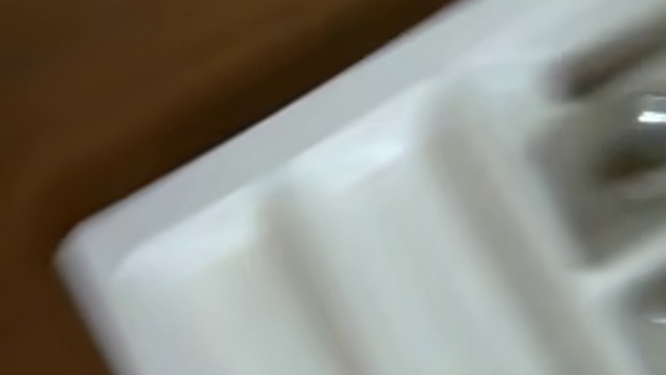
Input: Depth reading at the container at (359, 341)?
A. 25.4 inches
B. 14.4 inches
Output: B.
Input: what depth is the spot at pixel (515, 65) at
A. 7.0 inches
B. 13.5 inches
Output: B.
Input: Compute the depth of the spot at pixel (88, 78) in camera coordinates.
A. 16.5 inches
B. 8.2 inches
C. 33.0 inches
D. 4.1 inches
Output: A.
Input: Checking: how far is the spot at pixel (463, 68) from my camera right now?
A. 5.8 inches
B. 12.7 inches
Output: B.
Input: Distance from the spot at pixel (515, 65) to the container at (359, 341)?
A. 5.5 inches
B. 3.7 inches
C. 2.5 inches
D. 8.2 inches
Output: A.
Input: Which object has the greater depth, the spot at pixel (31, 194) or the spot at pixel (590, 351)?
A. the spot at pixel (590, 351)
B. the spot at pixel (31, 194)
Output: B.
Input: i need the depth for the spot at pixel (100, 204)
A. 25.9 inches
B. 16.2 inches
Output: B.
